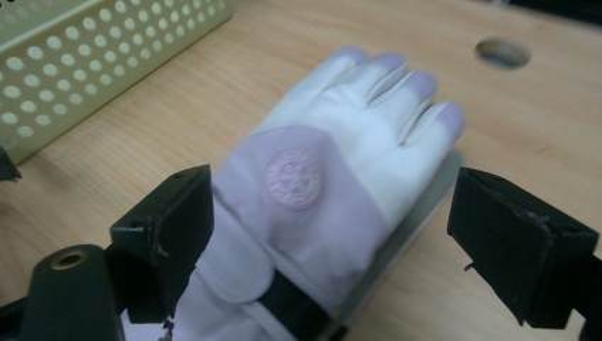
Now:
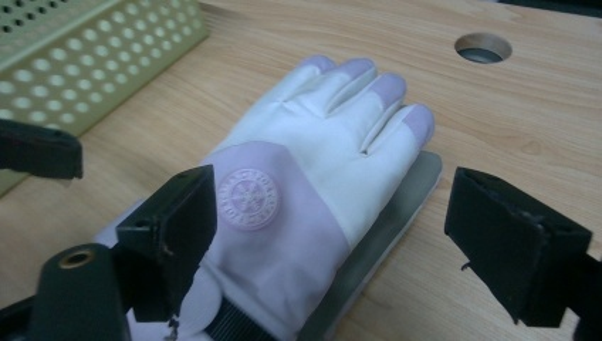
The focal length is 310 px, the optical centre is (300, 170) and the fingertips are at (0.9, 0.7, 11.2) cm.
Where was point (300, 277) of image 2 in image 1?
[342, 256]
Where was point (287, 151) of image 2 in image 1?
[330, 137]
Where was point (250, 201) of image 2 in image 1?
[297, 181]
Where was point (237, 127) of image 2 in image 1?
[277, 110]
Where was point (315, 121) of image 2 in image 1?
[356, 111]
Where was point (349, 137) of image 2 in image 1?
[388, 128]
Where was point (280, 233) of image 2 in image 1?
[321, 215]
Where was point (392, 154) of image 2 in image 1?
[428, 147]
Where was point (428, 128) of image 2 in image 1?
[460, 126]
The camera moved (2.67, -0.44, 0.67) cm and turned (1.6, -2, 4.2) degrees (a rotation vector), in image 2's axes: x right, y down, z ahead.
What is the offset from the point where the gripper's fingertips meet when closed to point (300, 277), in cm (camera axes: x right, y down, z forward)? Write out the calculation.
Match in image 1: (342, 256)
Lens distortion: small
With the camera's turn undone = (342, 256) rotated by (-1.6, 2, -4.2) degrees = (360, 262)
Disparity in x = 360 - 300 = 60 px
Pixels from centre = 360 - 300 = 60 px
Depth = (focal length · move right - pixels from centre · move ahead) / disparity = (310 · 2.67 - 60 · 0.67) / 60 = (827.7 - 40.2) / 60 = 787.5 / 60 = 13.1 cm
Right of the camera = (x - centre x) · depth / focal length = (300 - 300) · 13.1 / 310 = 0.0 cm
Down from the camera = (y - centre y) · depth / focal length = (277 - 170) · 13.1 / 310 = 4.5 cm
Offset = (right, down, depth) - fingertips = (0.0, 4.5, 13.1) - (0.9, 0.7, 11.2) = (-0.9, 3.8, 1.9) cm
Between the fingers? no
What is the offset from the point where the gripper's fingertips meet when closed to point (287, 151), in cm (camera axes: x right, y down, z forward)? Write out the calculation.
Match in image 1: (330, 137)
Lens distortion: small
With the camera's turn undone = (330, 137) rotated by (-1.6, 2, -4.2) degrees = (339, 143)
Disparity in x = 339 - 287 = 52 px
Pixels from centre = 339 - 300 = 39 px
Depth = (focal length · move right - pixels from centre · move ahead) / disparity = (310 · 2.67 - 39 · 0.67) / 52 = (827.7 - 26.13) / 52 = 801.57 / 52 = 15.4 cm
Right of the camera = (x - centre x) · depth / focal length = (287 - 300) · 15.4 / 310 = -0.6 cm
Down from the camera = (y - centre y) · depth / focal length = (151 - 170) · 15.4 / 310 = -0.9 cm
Offset = (right, down, depth) - fingertips = (-0.6, -0.9, 15.4) - (0.9, 0.7, 11.2) = (-1.5, -1.6, 4.2) cm
Between the fingers? no
